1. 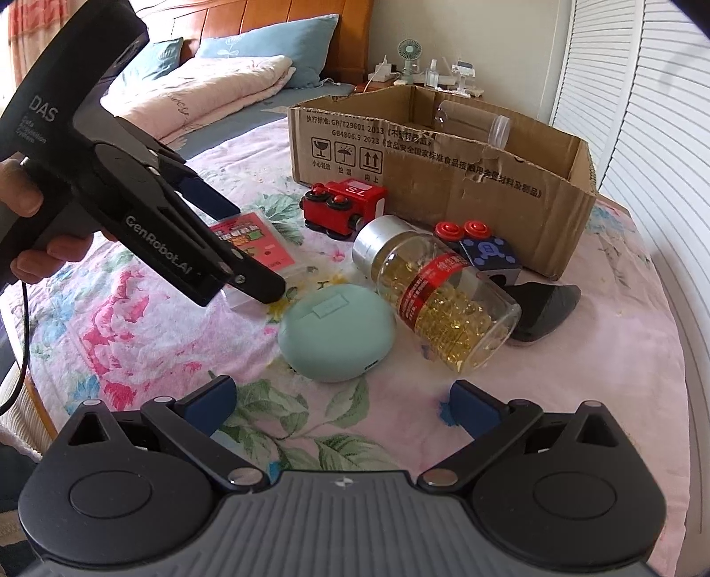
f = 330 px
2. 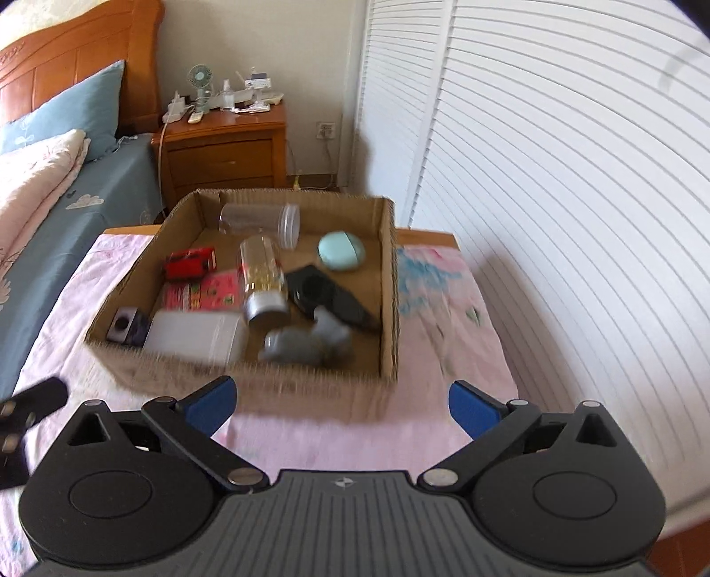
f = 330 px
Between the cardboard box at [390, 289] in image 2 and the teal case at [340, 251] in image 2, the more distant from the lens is the teal case.
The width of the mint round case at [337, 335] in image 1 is 6 centimetres.
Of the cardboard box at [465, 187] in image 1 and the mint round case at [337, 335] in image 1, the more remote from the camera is the cardboard box.
